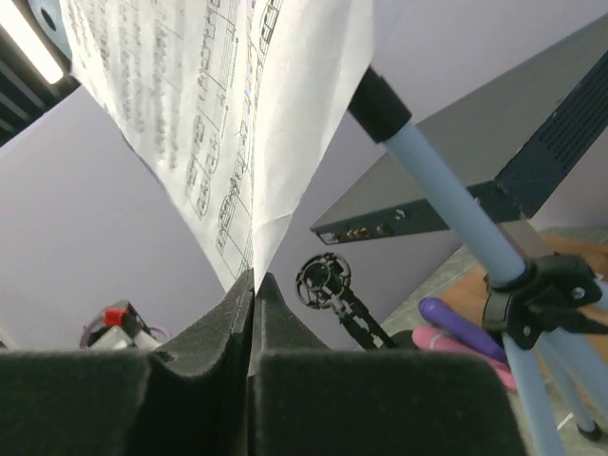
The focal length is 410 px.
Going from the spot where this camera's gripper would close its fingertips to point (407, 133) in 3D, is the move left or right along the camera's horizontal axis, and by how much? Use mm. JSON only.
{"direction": "right", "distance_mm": 70}

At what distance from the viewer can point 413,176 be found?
229 millimetres

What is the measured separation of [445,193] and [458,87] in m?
0.60

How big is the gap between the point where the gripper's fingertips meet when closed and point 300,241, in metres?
0.80

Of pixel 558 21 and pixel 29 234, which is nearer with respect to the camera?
pixel 558 21

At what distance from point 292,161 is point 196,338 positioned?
0.184 ft

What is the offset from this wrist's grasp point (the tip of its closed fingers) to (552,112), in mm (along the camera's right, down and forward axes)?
(214, -110, 193)

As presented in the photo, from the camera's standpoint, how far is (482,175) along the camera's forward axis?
34.0 cm

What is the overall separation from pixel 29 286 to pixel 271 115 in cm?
99.5

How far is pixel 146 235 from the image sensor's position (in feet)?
3.04

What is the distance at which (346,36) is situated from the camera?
0.10 m

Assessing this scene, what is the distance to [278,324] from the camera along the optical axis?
9.1 cm

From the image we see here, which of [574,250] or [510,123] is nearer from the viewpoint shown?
[510,123]

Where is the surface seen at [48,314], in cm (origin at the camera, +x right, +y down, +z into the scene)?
(-57.8, 19.7, 88.8)

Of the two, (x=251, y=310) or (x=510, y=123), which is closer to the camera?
(x=251, y=310)

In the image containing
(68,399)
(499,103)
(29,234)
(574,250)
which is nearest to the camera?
(68,399)

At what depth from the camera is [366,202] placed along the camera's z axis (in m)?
0.56

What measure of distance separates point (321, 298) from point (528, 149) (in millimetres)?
403

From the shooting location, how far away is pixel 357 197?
0.64 meters

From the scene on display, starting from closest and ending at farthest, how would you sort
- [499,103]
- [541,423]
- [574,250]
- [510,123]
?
[541,423], [510,123], [499,103], [574,250]

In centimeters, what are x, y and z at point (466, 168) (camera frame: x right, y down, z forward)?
(14.5, -5.3, 38.0)

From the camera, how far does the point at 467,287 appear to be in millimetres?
820

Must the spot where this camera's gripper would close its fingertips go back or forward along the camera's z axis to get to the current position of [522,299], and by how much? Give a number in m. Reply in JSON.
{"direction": "forward", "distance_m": 0.077}

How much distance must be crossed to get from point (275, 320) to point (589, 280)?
0.20 m

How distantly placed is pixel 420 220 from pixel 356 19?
352mm

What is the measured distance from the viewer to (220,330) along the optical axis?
8.6 cm

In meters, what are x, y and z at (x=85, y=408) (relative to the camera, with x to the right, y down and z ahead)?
(-0.016, 0.013, 0.029)
